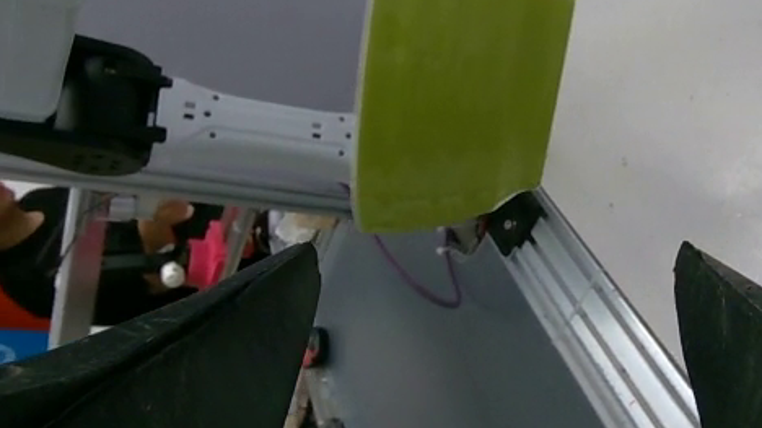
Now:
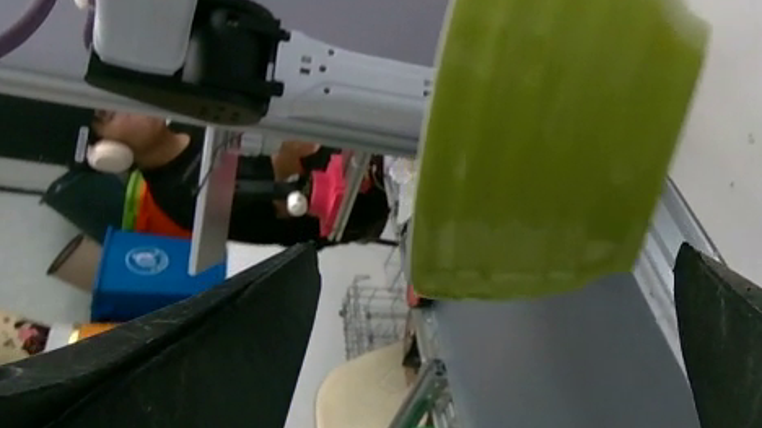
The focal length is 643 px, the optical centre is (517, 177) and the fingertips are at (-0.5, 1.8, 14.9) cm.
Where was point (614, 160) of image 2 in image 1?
[512, 109]
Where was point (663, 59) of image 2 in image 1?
[542, 23]
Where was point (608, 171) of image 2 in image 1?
[508, 119]
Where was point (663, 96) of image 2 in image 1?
[543, 51]
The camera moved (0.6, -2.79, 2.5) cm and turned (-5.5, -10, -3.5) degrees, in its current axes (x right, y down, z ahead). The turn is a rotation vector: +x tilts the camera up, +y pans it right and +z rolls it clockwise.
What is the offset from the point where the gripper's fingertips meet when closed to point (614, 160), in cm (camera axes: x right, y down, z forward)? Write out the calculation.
In image 1: (512, 109)
Lens distortion: small
Corrected for the turn = (512, 109) rotated by (5.5, 10, 3.5) degrees = (632, 47)
Disparity in y = 47 - 160 = -113 px
Pixels from centre = 47 - 177 = -130 px
Depth = (focal length × move down - pixels from centre × move ahead) / disparity = (643 × (-2.79) - (-130) × 2.5) / (-113) = (-1793.97 - (-325)) / (-113) = -1468.97 / (-113) = 13.0 cm
Right of the camera = (x - centre x) × depth / focal length = (614 - 517) × 13.0 / 643 = 2.0 cm
Down from the camera = (y - centre y) × depth / focal length = (160 - 177) × 13.0 / 643 = -0.3 cm
From the fingertips = (right, down, depth) - fingertips = (2.0, -0.3, 13.0) - (-0.5, 1.8, 14.9) = (2.5, -2.1, -1.9) cm
Between the fingers? no
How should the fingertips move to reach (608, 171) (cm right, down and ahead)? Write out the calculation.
In image 1: (508, 119)
Lens distortion: small
Corrected for the turn = (508, 119) rotated by (5.5, 10, 3.5) degrees = (627, 58)
Disparity in y = 58 - 171 = -113 px
Pixels from centre = 58 - 177 = -119 px
Depth = (focal length × move down - pixels from centre × move ahead) / disparity = (643 × (-2.79) - (-119) × 2.5) / (-113) = (-1793.97 - (-297.5)) / (-113) = -1496.47 / (-113) = 13.2 cm
Right of the camera = (x - centre x) × depth / focal length = (608 - 517) × 13.2 / 643 = 1.9 cm
Down from the camera = (y - centre y) × depth / focal length = (171 - 177) × 13.2 / 643 = -0.1 cm
From the fingertips = (right, down, depth) - fingertips = (1.9, -0.1, 13.2) - (-0.5, 1.8, 14.9) = (2.4, -1.9, -1.7) cm
Between the fingers? no
